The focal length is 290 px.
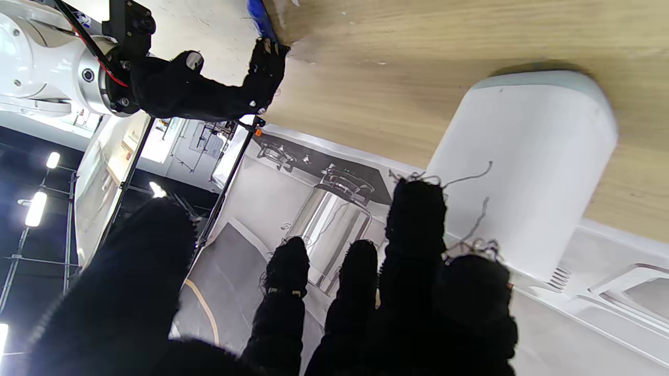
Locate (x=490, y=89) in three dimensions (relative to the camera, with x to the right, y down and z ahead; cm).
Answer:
(10.6, -7.2, 18.6)

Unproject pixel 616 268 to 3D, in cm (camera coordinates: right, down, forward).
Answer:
(40.0, 9.7, 38.8)

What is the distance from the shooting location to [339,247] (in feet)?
2.34

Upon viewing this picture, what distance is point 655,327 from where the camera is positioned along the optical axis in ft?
1.17

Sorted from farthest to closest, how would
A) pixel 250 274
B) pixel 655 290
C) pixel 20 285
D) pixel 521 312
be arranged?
pixel 20 285
pixel 250 274
pixel 521 312
pixel 655 290

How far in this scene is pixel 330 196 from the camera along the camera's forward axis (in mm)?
786

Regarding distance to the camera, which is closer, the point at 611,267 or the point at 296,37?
the point at 296,37

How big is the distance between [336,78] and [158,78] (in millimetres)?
187

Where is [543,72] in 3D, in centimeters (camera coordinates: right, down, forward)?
(12.7, -7.4, 16.6)

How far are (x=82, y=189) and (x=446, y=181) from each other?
2560 millimetres

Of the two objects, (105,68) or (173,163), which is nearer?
(105,68)

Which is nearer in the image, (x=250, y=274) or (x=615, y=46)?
(x=615, y=46)

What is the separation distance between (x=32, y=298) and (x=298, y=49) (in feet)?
15.68

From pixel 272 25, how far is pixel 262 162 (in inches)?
31.46

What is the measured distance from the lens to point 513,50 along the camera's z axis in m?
0.17

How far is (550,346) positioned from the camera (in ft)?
1.45

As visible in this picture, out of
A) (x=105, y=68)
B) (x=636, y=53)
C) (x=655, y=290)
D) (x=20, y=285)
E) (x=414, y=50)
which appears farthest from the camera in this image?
(x=20, y=285)

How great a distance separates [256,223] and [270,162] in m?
0.23

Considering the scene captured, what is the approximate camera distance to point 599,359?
40.6cm

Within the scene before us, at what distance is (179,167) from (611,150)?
17.879 feet

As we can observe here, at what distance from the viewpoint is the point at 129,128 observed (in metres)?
1.46

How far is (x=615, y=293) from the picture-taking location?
38.5 centimetres

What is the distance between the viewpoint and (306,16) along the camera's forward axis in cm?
24.4
